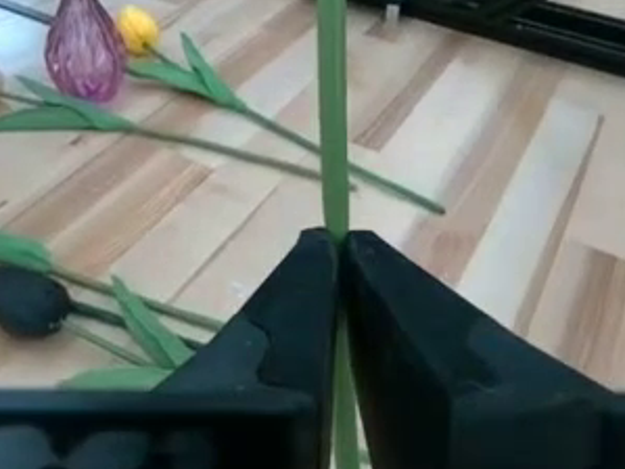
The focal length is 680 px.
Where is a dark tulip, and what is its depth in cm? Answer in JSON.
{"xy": [21, 296], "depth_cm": 34.6}
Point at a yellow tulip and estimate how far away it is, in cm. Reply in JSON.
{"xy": [139, 26], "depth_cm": 57.1}
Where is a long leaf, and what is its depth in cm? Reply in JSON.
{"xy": [222, 95], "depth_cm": 53.6}
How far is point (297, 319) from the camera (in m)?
0.074
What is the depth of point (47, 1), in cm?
66.5
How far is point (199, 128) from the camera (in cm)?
50.8
